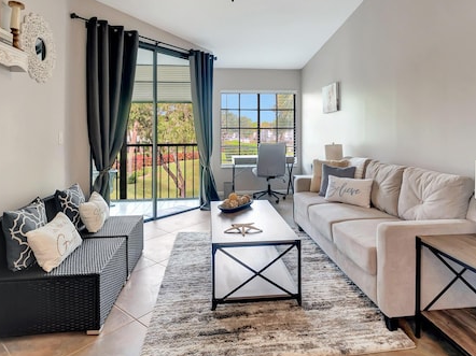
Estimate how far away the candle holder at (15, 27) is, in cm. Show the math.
Opposite edges: (15, 0), (19, 48)
True span ≈ 34.3 cm
Span in the image = √((19 - 15)² + (48 - 0)²) = 48 px
Focal length ≈ 300 px
Distance from the camera = focal length · true span / span in the image = 300 · 34.3 / 48 = 214.4 cm
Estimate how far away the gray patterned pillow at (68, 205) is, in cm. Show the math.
Opposite edges: (66, 188), (80, 231)
True span ≈ 38.2 cm
Span in the image = √((80 - 66)² + (231 - 188)²) = 45 px
Distance from the camera = focal length · true span / span in the image = 300 · 38.2 / 45 = 254.7 cm
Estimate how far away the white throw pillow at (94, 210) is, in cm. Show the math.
Opposite edges: (83, 223), (106, 201)
True span ≈ 26.4 cm
Span in the image = √((106 - 83)² + (223 - 201)²) = 32 px
Distance from the camera = focal length · true span / span in the image = 300 · 26.4 / 32 = 247.5 cm
